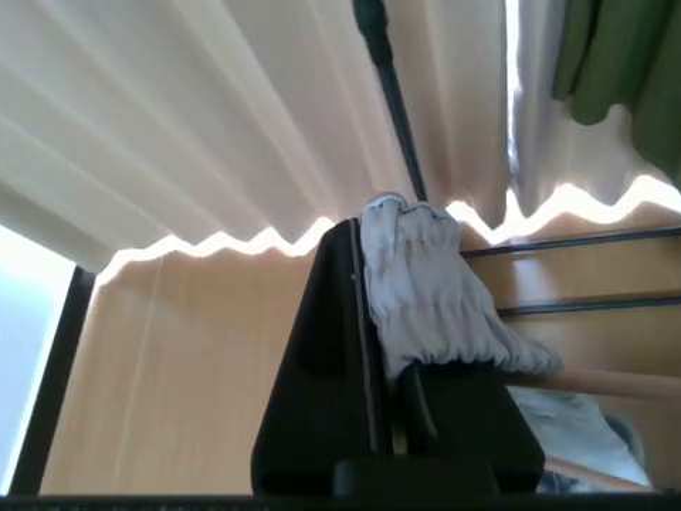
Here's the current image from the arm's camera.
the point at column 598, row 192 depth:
44.5 inches.
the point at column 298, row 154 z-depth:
41.1 inches.
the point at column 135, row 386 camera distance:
56.7 inches.
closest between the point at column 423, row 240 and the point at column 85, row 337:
The point at column 423, row 240.
